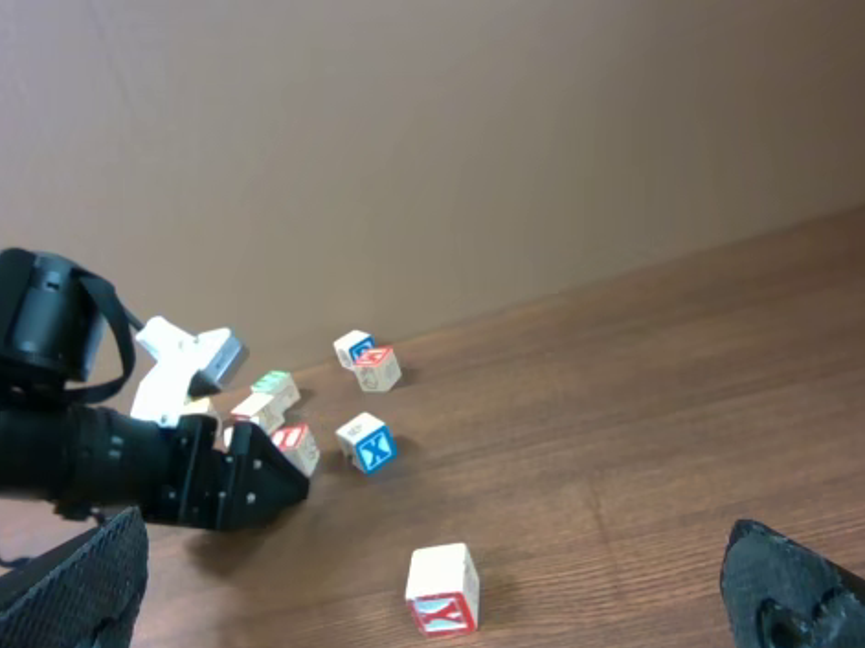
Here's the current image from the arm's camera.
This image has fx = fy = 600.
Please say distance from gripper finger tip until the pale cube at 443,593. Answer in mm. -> 209mm from the fingertips.
